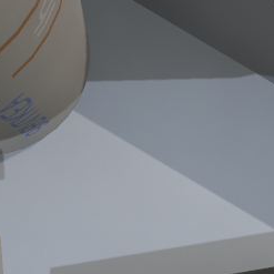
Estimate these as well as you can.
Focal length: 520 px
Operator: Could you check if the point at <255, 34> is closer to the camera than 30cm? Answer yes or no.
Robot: Yes
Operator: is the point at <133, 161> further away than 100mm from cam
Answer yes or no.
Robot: Yes
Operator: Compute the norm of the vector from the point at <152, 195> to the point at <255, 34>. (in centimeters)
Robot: Straight line: 6.0cm.
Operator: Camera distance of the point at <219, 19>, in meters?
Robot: 0.155m from the camera.
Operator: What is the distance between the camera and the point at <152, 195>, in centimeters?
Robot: Somewhere near 16.9cm.
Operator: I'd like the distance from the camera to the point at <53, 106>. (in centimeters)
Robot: It's roughly 14.7cm from the lens.
